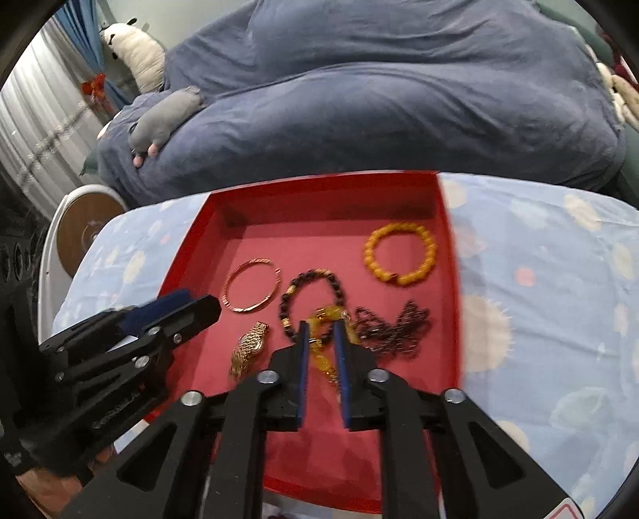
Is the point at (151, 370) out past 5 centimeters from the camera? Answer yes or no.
yes
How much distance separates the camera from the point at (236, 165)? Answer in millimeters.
Somewhere near 732 millimeters.
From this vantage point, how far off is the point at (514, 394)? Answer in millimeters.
Roughly 119 millimeters from the viewpoint.
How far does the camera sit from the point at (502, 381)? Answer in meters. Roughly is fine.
Close to 0.13 meters.
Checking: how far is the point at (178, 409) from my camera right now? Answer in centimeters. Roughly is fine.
Roughly 6 centimeters.
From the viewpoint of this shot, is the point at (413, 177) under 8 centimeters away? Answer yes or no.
no
